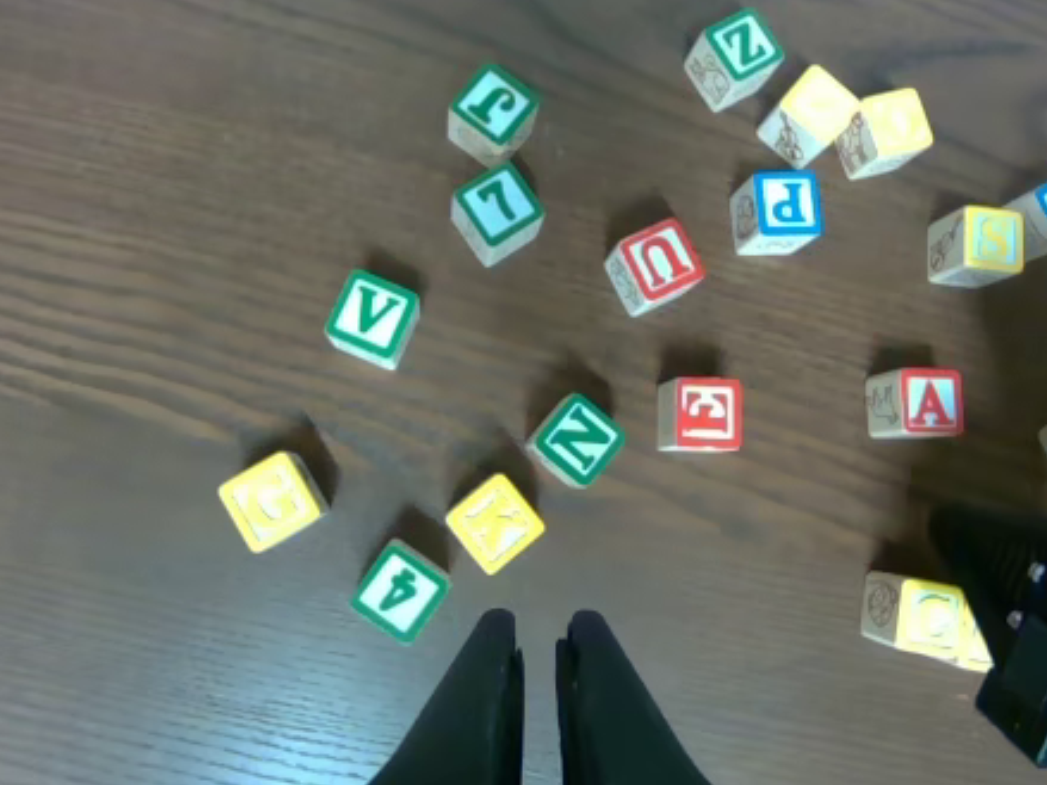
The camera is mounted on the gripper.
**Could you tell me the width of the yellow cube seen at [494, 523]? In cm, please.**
3.0

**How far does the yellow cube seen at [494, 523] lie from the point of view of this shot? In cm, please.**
31.5

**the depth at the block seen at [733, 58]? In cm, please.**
35.7

